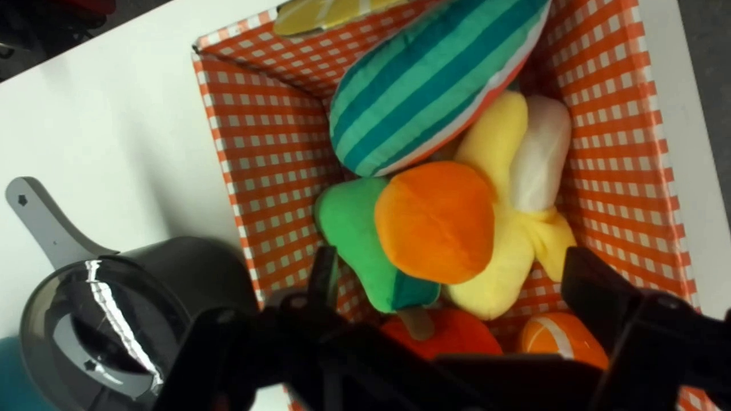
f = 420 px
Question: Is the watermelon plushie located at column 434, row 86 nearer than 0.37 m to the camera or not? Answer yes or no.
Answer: Yes.

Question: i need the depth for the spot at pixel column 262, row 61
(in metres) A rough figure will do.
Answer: 0.21 m.

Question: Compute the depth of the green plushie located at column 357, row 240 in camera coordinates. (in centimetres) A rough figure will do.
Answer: 22 cm.

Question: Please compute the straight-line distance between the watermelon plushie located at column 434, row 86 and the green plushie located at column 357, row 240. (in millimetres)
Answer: 94 mm.

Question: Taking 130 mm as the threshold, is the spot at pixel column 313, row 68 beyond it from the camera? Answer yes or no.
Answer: Yes.

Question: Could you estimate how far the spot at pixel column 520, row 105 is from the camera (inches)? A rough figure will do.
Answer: 7 in.

